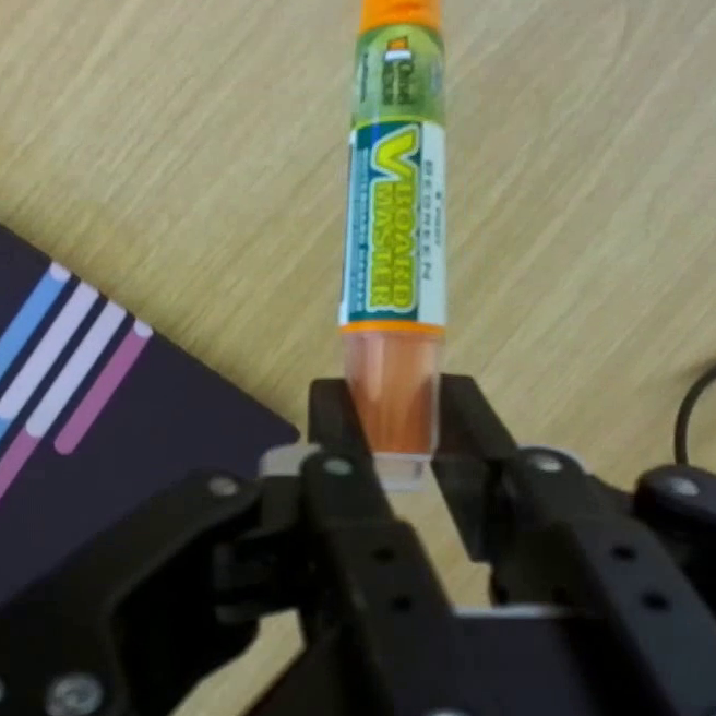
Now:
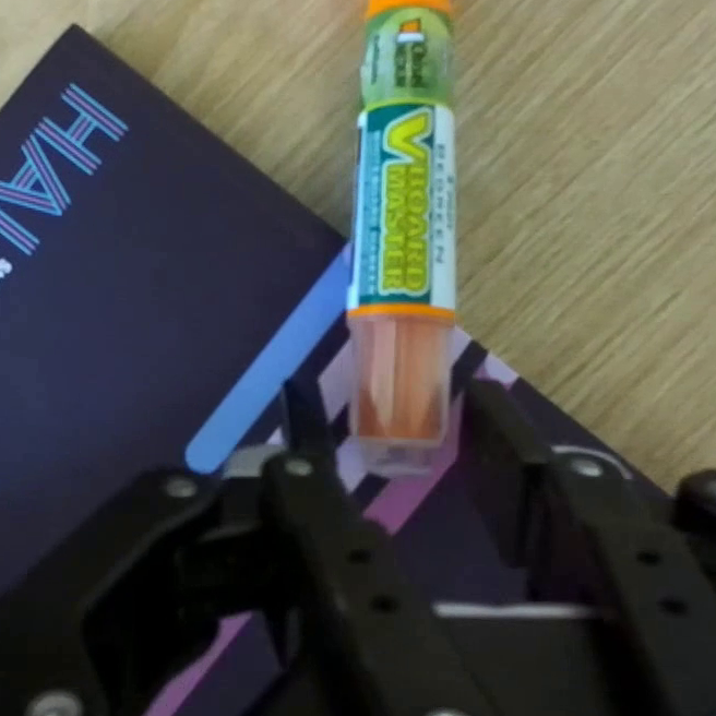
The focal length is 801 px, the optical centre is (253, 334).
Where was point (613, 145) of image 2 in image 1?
[204, 195]
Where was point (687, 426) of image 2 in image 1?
[254, 347]
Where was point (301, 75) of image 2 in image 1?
[20, 161]
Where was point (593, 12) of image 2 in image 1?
[188, 120]
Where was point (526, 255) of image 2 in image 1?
[160, 260]
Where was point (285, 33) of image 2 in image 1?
[7, 135]
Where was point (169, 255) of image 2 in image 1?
out of view
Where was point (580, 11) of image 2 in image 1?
[180, 119]
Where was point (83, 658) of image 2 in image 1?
on the gripper
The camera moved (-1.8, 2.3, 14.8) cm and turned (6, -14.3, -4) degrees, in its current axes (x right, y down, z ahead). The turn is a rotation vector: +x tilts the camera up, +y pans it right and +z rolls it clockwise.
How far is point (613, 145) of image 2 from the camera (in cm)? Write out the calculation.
Same point in image 1: (204, 195)
Lens distortion: small
Without the rotation = (204, 195) rotated by (-6, 14.3, 4) degrees = (412, 283)
Parallax in x = 412 - 613 = -201 px
Pixels from centre = 412 - 253 = 159 px
Depth = (focal length * move right - pixels from centre * move ahead) / parallax = (801 * (-1.8) - 159 * 14.8) / (-201) = (-1441.8 - 2353.2) / (-201) = -3795 / (-201) = 18.9 cm
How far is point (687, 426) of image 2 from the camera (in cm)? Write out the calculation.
Same point in image 1: (254, 347)
Lens distortion: small
Without the rotation = (254, 347) rotated by (-6, 14.3, 4) degrees = (455, 441)
Parallax in x = 455 - 687 = -232 px
Pixels from centre = 455 - 253 = 202 px
Depth = (focal length * move right - pixels from centre * move ahead) / parallax = (801 * (-1.8) - 202 * 14.8) / (-232) = (-1441.8 - 2989.6) / (-232) = -4431.4 / (-232) = 19.1 cm
